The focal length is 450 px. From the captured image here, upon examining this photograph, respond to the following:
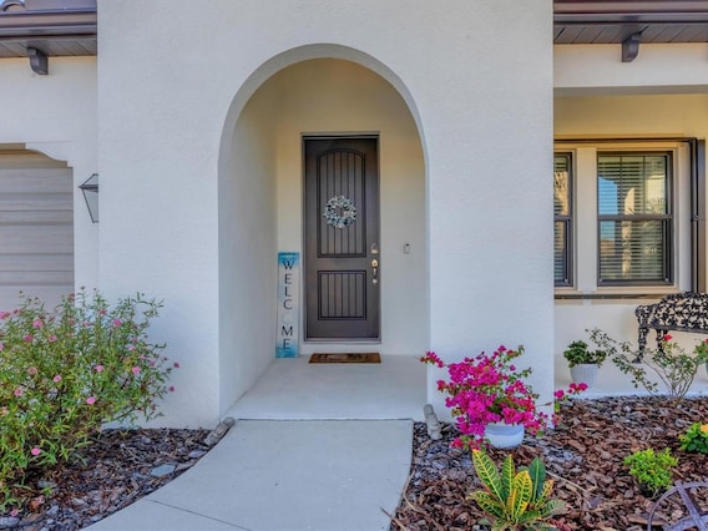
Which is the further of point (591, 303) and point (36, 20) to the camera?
point (591, 303)

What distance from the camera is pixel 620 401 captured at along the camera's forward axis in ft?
12.0

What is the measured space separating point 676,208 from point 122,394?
5.87 metres

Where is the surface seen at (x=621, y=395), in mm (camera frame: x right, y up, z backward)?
(2272, -1106, -3784)

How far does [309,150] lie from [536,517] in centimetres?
434

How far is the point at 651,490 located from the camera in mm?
2331

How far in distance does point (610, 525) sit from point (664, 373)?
241 centimetres

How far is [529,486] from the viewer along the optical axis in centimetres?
201

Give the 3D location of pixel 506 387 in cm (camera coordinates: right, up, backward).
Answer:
(100, -79, -292)

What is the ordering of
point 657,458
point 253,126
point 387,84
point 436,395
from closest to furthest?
1. point 657,458
2. point 436,395
3. point 253,126
4. point 387,84

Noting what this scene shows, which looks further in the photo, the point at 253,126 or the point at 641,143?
the point at 641,143

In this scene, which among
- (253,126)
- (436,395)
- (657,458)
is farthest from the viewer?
(253,126)

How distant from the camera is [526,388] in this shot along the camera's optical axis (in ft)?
9.62

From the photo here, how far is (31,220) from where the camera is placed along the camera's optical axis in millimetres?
4308

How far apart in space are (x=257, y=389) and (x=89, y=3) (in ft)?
11.3

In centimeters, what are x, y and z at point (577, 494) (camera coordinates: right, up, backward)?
(118, -121, -235)

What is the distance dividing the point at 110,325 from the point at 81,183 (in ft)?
5.02

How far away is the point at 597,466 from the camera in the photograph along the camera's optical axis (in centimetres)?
262

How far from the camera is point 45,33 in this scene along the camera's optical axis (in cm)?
345

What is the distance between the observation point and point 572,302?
511cm

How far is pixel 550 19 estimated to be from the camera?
10.3 feet

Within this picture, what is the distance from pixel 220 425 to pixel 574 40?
159 inches
